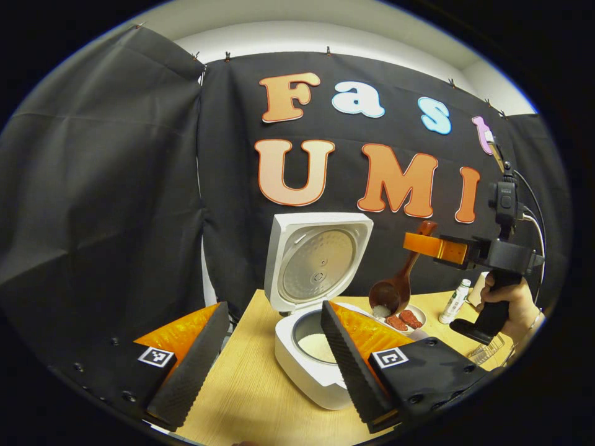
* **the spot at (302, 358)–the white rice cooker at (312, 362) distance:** 0.020 m.
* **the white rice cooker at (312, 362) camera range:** 0.251 m.
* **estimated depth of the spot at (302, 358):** 0.261 m.
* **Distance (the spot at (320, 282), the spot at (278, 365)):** 0.263 m.
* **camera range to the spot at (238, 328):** 0.491 m.
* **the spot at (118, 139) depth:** 0.345 m.
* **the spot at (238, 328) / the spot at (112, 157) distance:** 0.689 m.
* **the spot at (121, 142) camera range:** 0.360 m.
